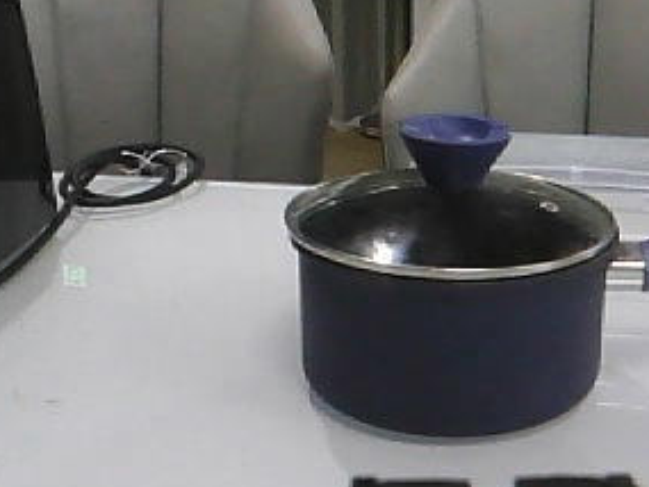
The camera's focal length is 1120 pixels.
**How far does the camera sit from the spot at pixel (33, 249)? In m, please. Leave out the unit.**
0.773

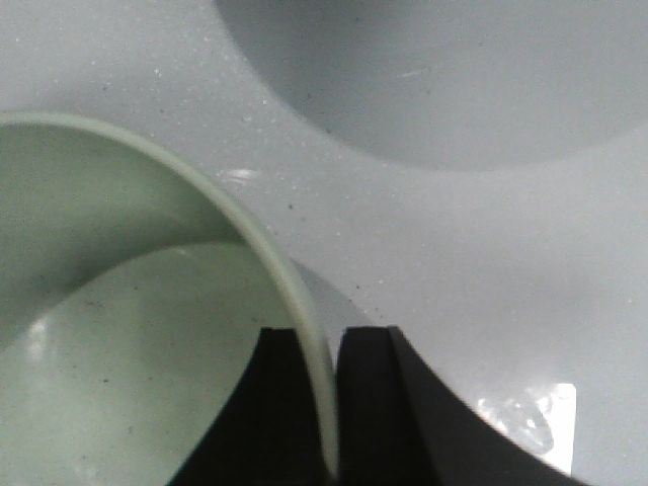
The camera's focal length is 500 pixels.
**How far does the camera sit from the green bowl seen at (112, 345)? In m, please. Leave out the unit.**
0.160

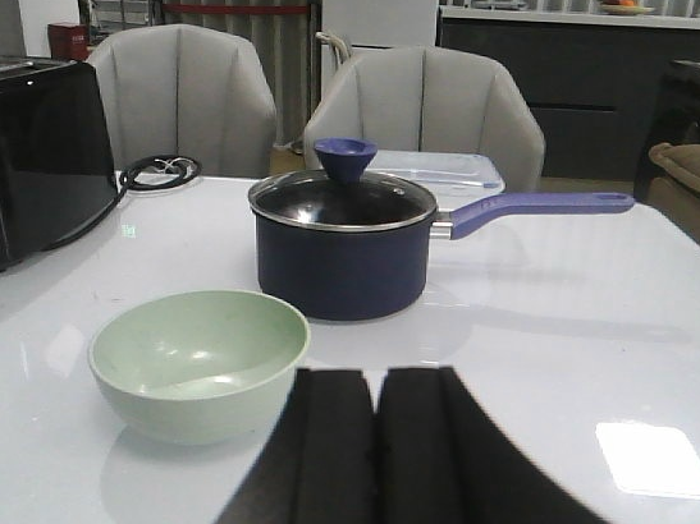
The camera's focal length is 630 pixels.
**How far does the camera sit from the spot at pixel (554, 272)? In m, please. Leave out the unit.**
0.662

